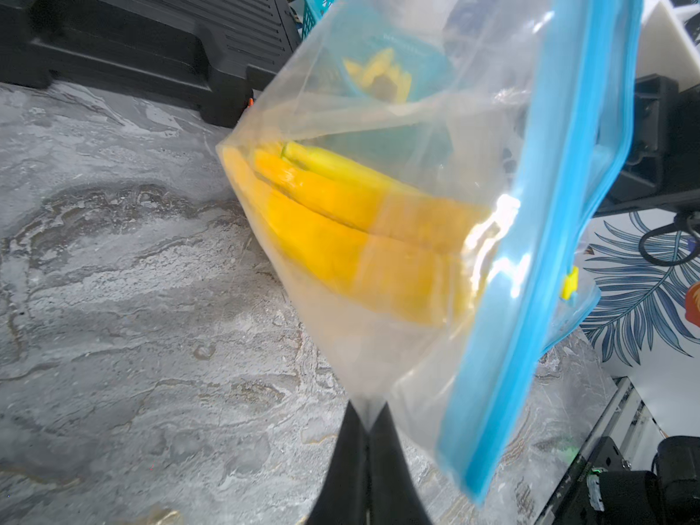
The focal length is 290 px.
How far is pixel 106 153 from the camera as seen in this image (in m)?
0.266

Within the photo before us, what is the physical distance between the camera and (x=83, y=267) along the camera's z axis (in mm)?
223

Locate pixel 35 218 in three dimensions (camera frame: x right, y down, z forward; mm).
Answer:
(-221, -30, 222)

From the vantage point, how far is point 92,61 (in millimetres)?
249

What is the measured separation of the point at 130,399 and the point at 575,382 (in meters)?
0.577

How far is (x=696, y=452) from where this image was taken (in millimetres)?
284

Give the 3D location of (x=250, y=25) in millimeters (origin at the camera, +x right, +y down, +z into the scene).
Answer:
(-111, -250, 327)

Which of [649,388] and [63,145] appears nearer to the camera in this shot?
[63,145]

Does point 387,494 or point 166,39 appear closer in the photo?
point 387,494

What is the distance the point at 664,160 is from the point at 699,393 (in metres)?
0.605

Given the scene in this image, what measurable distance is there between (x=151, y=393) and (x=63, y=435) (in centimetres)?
4.1

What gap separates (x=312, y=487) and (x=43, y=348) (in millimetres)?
194

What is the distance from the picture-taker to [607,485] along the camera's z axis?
0.341 metres

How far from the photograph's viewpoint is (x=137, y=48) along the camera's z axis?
27.7cm

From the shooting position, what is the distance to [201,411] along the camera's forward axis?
0.218m

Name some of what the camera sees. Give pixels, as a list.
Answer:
- blue zip strip (547, 254)
- small yellow slider (570, 278)

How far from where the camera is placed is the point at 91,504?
0.582 feet

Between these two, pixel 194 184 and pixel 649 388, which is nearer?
pixel 194 184
